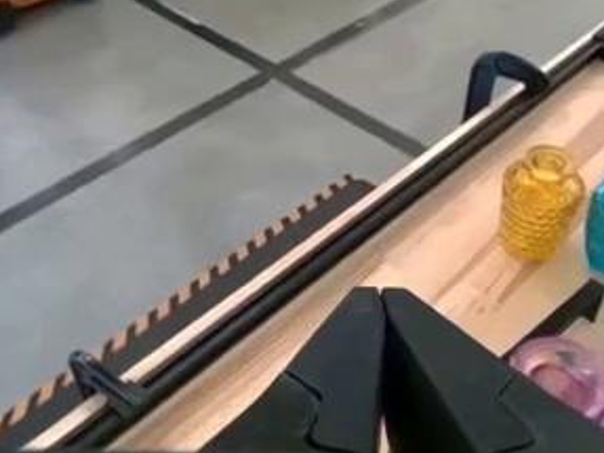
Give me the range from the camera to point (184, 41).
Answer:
269.4cm.
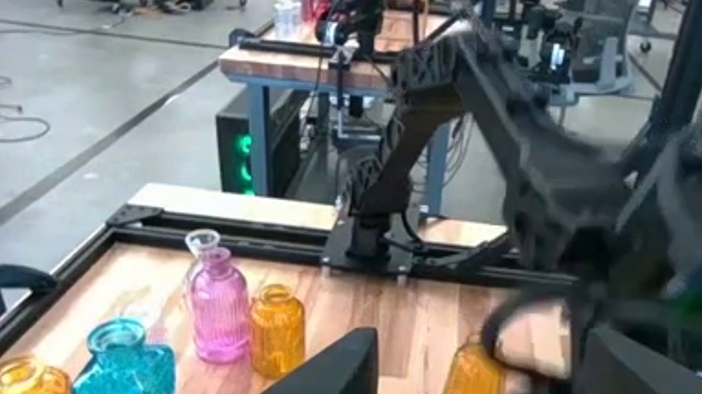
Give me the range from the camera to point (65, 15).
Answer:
594.9cm.
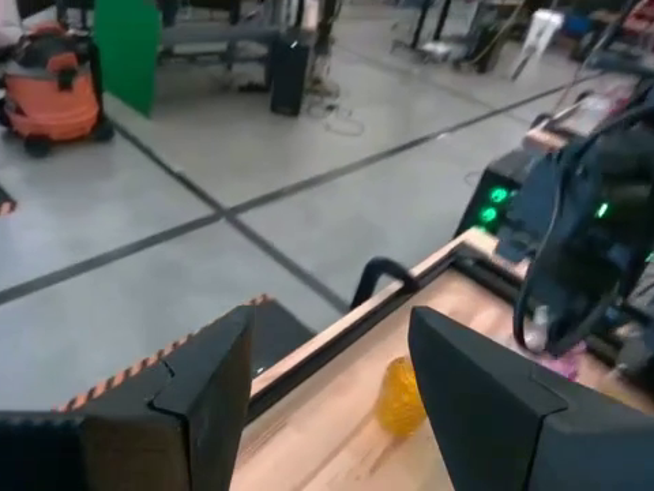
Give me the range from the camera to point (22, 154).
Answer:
241.9cm.
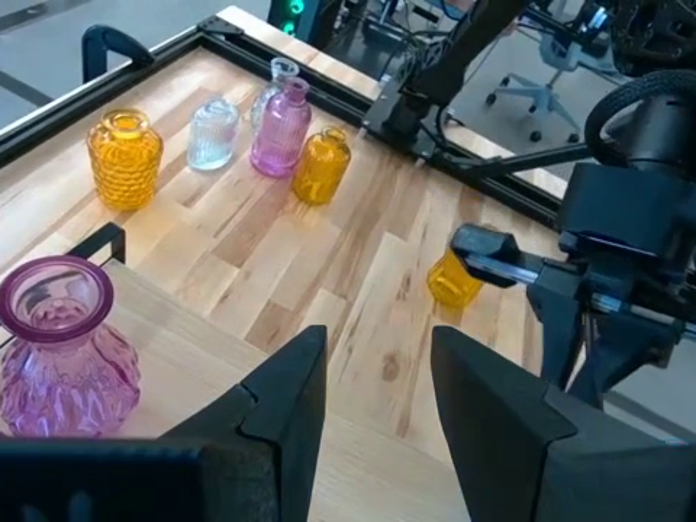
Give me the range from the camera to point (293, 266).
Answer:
55.6cm.
